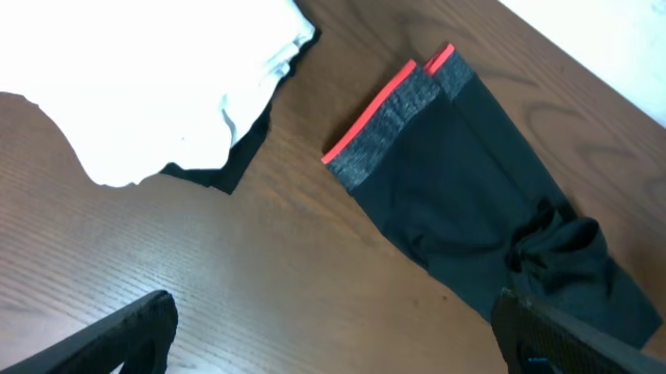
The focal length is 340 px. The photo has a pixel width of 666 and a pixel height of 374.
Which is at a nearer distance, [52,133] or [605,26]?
[52,133]

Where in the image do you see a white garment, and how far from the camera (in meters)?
[135,84], 0.252 meters

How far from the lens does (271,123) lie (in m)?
0.352

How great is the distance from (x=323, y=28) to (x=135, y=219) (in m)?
0.274

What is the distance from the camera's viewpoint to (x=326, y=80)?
368 mm

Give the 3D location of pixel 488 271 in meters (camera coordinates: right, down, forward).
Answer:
(0.183, 0.101, 0.403)

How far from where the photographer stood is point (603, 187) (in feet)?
1.554

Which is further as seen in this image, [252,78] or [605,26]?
[605,26]

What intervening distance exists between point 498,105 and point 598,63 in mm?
164

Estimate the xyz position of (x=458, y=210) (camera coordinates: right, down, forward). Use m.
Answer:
(0.144, 0.027, 0.398)

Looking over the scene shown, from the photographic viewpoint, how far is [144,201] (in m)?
0.320

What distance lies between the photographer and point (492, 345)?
42.5cm

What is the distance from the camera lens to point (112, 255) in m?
0.313

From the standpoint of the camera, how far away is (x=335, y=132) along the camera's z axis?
37.1cm

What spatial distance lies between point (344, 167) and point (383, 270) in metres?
0.130

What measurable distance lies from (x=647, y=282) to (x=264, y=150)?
0.583m

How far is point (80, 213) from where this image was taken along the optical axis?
1.005 feet

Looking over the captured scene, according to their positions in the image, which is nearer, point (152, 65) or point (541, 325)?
point (541, 325)
